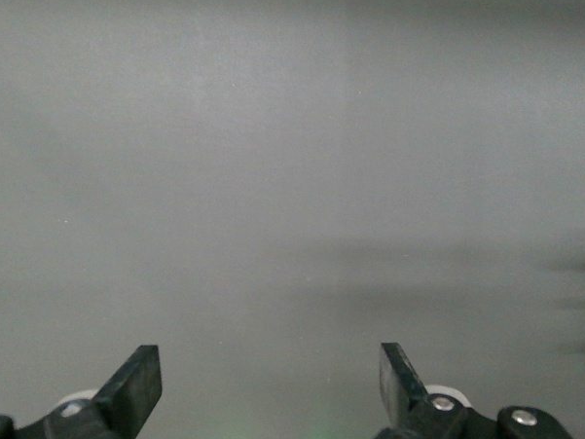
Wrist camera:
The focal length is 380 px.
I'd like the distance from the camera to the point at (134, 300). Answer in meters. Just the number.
0.608

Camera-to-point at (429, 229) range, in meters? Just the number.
0.583

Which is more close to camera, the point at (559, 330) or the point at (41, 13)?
point at (41, 13)

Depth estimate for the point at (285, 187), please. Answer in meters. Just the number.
0.571

